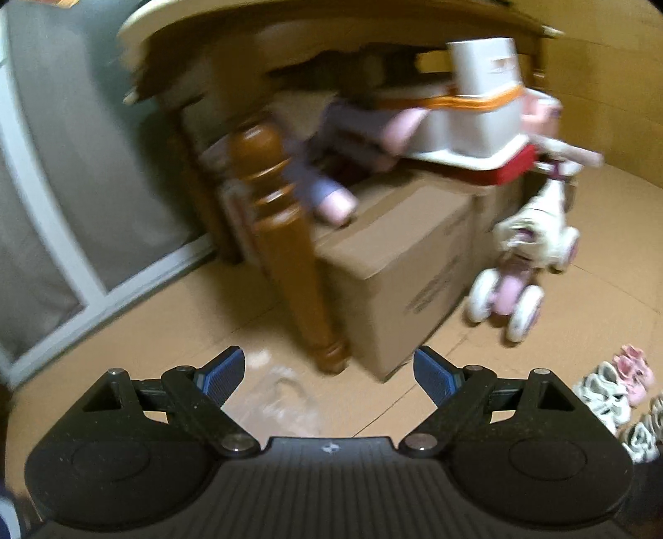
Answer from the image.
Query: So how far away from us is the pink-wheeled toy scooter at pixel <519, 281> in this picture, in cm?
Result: Roughly 61.9 cm
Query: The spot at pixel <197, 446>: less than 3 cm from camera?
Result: Nope
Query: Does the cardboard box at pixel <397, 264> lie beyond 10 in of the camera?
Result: Yep
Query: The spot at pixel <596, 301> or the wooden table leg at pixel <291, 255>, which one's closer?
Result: The wooden table leg at pixel <291, 255>
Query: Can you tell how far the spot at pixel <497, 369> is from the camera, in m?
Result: Roughly 0.607 m
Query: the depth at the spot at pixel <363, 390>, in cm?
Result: Roughly 65.3 cm
